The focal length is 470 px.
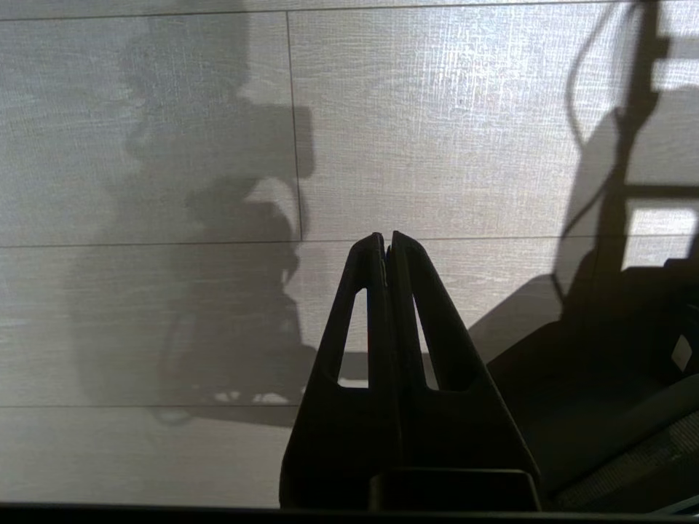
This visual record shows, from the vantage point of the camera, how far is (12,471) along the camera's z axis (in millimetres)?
585

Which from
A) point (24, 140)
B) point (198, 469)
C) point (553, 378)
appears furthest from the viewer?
point (198, 469)

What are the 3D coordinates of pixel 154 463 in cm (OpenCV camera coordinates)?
(-23.8, 24.6, 57.2)

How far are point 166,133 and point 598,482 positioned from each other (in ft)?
1.388

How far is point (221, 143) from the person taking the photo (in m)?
0.415

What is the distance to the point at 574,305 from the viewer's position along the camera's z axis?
47.3 cm

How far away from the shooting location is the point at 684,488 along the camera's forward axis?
0.261 metres

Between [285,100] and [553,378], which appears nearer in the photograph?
[285,100]

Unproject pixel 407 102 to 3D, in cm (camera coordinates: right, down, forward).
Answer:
(4.9, -13.4, 39.9)

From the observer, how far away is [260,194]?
43.3 cm

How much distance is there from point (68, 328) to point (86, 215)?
135mm

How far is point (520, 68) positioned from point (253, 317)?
0.335 meters

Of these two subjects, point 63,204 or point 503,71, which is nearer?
point 503,71

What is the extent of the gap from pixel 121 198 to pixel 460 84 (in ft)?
1.045

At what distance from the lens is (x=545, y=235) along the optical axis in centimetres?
44.4

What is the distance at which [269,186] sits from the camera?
1.409ft

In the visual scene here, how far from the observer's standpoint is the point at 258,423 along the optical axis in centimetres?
54.2

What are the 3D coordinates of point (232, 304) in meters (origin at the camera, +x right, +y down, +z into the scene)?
(-0.118, 0.043, 0.478)

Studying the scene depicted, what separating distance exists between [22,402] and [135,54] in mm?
418

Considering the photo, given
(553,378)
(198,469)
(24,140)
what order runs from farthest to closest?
(198,469) > (553,378) > (24,140)

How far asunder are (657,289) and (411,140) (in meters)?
0.285

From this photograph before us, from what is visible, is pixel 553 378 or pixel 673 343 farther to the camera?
pixel 553 378

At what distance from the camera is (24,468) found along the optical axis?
0.582 m
